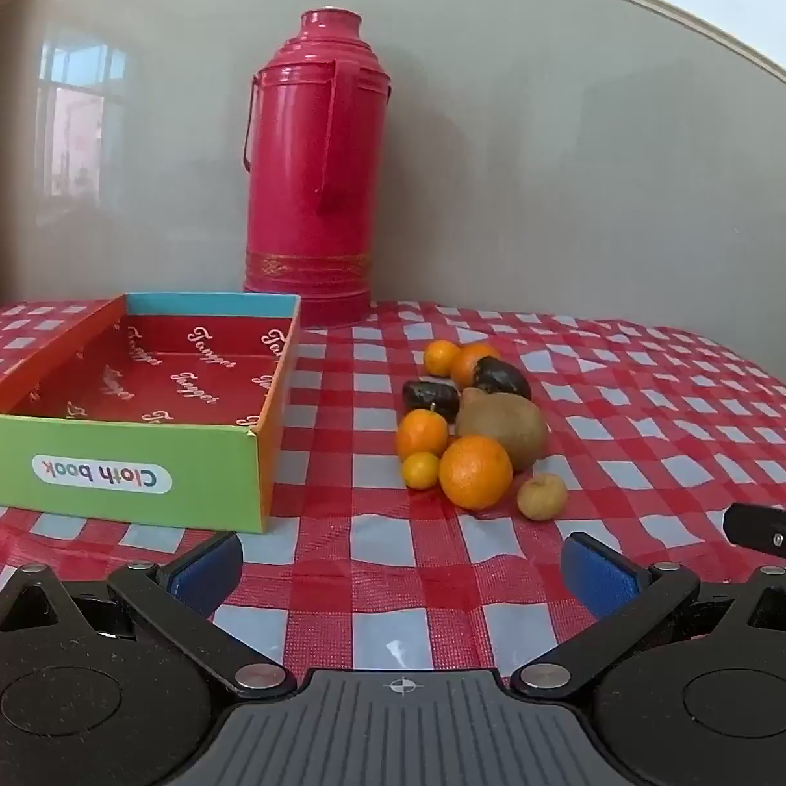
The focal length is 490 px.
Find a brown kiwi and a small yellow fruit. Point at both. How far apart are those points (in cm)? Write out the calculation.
Brown kiwi: pixel (503, 426), depth ≈ 27.3 cm
Small yellow fruit: pixel (542, 497), depth ≈ 24.3 cm
Difference in the image plane ≈ 3.9 cm
Depth difference = 27.3 - 24.3 = 3.0 cm
Distance = √(difference in the image plane² + depth difference²) = √(3.9² + 3.0²) = 4.9 cm
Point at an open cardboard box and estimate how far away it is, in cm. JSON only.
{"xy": [123, 470], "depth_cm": 19.3}
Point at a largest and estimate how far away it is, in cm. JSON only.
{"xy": [475, 472], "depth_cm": 24.2}
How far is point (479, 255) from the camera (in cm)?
63.6
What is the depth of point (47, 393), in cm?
25.7
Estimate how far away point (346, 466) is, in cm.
28.5
